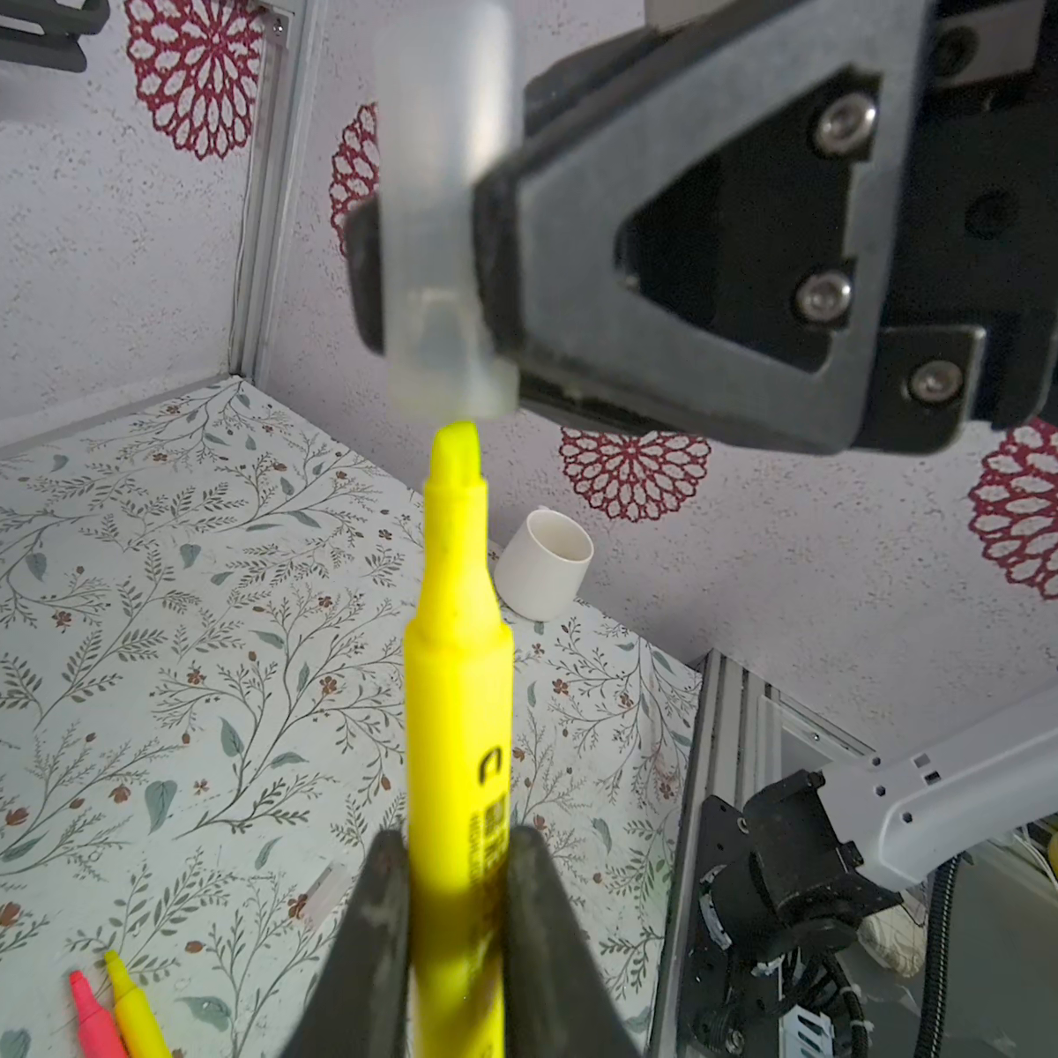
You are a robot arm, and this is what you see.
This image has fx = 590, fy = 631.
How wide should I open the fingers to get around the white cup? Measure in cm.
About 8.9 cm
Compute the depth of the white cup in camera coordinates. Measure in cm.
About 62.8 cm
